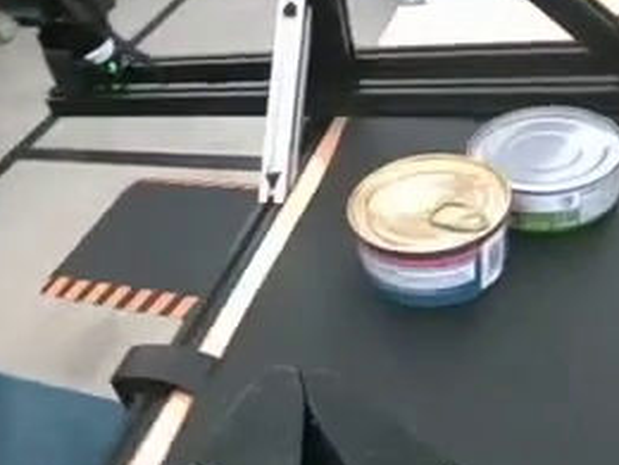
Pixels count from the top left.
breadth of the can seen at (429,208): 0.08m
the tin seen at (555,149) depth value: 0.43m
